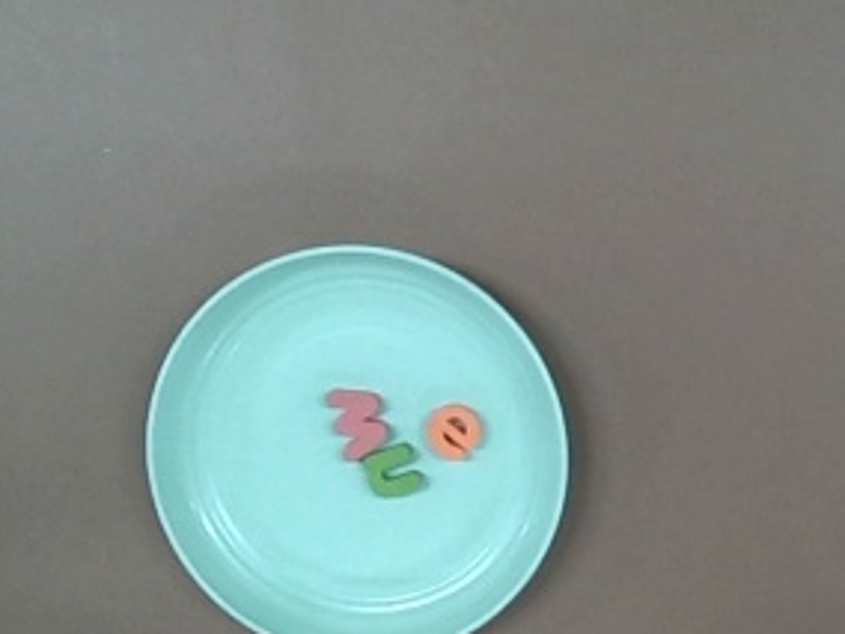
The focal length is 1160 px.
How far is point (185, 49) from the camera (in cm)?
53.6
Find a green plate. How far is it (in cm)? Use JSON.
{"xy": [215, 549], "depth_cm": 56.1}
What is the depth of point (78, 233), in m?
0.553
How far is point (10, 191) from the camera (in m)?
0.552
